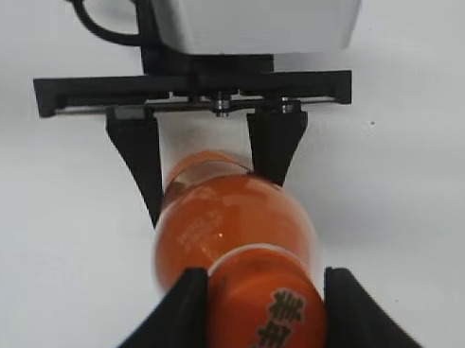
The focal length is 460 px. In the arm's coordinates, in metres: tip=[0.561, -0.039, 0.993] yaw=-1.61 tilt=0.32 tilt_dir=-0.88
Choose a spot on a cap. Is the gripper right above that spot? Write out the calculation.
Cap: pixel (267, 330)
Where the gripper would land: (267, 307)
Gap right in the picture ~ -0.004 m
Gap up in the picture ~ 0.002 m
Picture right, in the arm's axes = (cos(yaw), sin(yaw)) = (cos(-1.61), sin(-1.61)) = (-0.039, -0.999)
Picture up, in the arm's axes = (-sin(yaw), cos(yaw)) = (0.999, -0.039)
Move = gap right * picture right + gap up * picture up = -0.004 * (-0.039, -0.999) + 0.002 * (0.999, -0.039) = (0.002, 0.004) m
Target = tip + move = (0.561, -0.039) + (0.002, 0.004) = (0.563, -0.035) m
Distance to move = sqrt(0.002**2 + 0.004**2) = 0.004 m
Lined up (within 0.02 m)? 0.004 < 0.02, so yes
